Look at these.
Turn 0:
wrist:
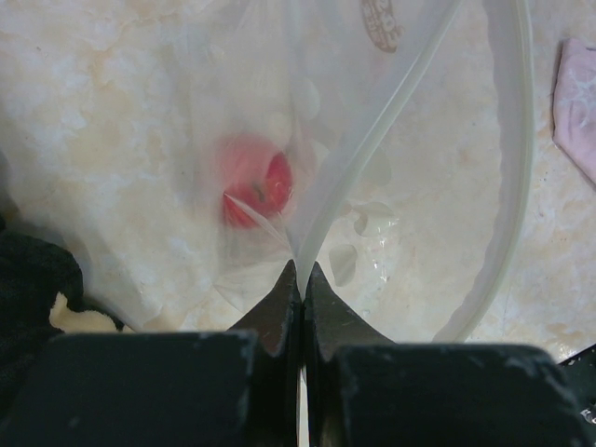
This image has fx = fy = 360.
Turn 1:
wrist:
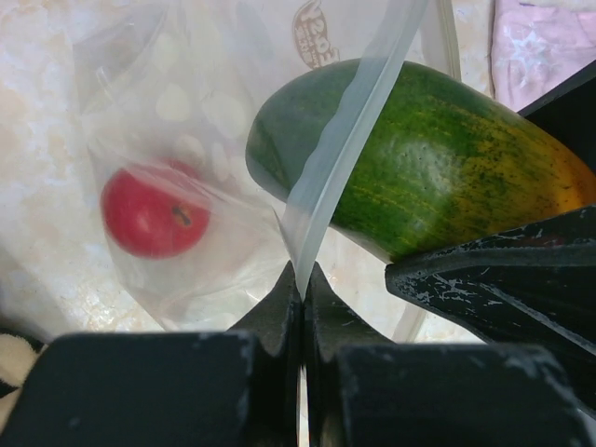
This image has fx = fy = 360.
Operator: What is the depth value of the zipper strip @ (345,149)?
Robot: Somewhere near 10.2 centimetres.
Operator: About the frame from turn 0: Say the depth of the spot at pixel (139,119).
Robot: It's 33.3 centimetres away.
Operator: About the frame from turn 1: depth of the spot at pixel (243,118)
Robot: About 33.9 centimetres.
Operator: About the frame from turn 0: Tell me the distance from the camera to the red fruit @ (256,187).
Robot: Estimated at 35.0 centimetres.
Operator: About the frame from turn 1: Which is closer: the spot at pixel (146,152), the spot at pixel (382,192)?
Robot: The spot at pixel (382,192) is nearer the lens.
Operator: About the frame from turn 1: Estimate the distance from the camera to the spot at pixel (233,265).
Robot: I'd say 34.5 centimetres.
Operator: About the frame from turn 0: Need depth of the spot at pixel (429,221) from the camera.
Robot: Maybe 39.1 centimetres.
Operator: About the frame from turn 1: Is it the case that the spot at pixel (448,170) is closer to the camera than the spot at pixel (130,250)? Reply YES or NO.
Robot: YES.
